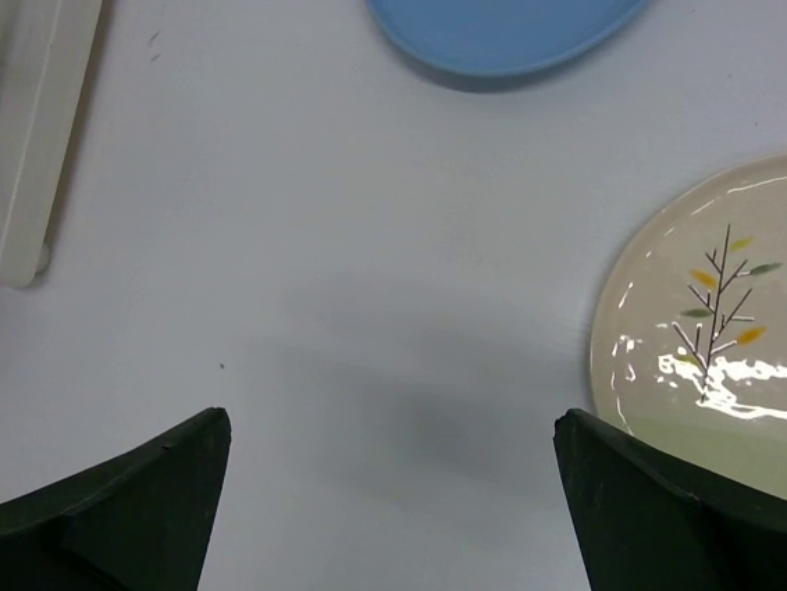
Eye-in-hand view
(1) Gripper fingertips — closer to the cream plate near column 714, row 334 or the blue plate near column 472, row 38?
Solution: the cream plate
